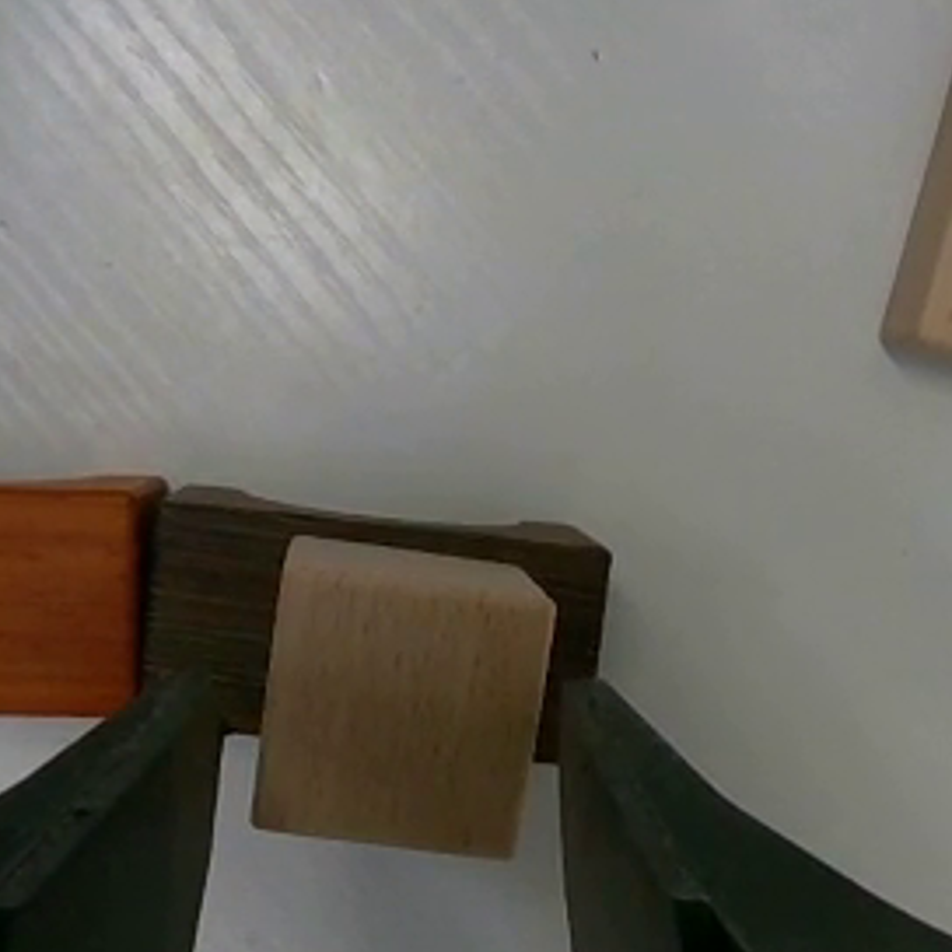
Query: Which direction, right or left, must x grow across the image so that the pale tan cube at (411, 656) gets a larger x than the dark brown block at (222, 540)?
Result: right
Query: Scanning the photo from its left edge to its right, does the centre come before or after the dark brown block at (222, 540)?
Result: after
